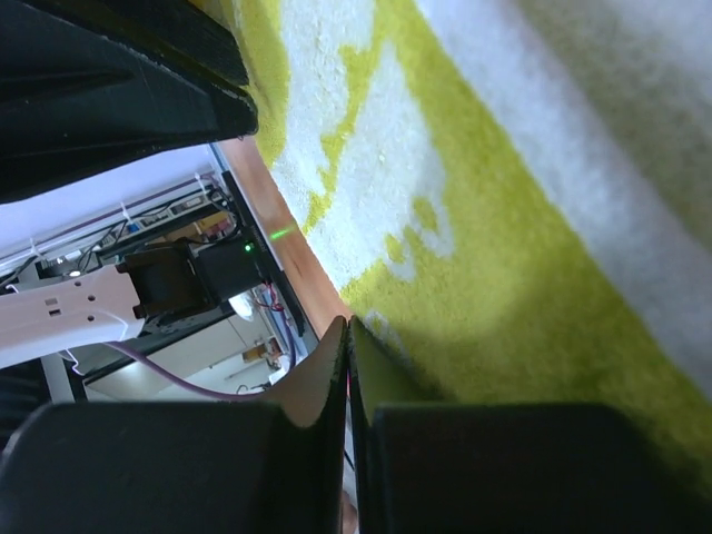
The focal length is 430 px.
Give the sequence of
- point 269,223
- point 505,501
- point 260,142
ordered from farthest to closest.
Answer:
point 269,223 → point 260,142 → point 505,501

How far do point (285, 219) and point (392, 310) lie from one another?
0.538 feet

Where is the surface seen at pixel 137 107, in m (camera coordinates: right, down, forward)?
(-0.058, -0.043, 0.116)

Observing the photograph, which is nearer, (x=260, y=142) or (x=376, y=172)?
(x=376, y=172)

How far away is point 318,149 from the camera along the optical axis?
0.114 m

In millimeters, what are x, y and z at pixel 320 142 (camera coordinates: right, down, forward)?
(-8, -31, 111)

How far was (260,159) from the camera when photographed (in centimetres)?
24.7

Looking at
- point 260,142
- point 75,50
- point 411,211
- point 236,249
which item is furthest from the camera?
point 236,249

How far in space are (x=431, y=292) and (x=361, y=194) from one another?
0.030 meters

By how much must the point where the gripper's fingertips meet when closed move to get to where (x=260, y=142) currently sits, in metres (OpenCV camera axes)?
(-0.034, -0.068, 0.020)

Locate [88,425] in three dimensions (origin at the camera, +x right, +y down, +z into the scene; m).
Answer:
(-0.020, 0.012, 0.033)

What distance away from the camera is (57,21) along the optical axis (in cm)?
9.6

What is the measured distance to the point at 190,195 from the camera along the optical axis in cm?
79.6

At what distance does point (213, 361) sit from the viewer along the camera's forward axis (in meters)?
4.508

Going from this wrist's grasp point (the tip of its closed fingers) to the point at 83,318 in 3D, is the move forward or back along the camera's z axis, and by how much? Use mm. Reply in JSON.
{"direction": "forward", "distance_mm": 221}

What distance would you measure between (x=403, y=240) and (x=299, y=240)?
16.4cm

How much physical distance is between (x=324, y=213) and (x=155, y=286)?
334 millimetres

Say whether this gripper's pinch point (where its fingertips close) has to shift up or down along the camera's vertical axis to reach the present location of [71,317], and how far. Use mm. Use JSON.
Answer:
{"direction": "down", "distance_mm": 25}

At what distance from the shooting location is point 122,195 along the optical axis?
29.05 inches

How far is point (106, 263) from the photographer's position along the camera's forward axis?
2.468 ft

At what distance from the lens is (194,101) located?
0.119m

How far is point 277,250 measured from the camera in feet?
1.336

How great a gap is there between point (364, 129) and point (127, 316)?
378 mm

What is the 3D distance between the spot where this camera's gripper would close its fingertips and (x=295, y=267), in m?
0.177

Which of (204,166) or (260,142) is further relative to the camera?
(204,166)

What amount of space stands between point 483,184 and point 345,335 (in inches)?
3.46

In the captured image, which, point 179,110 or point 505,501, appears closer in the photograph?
point 505,501
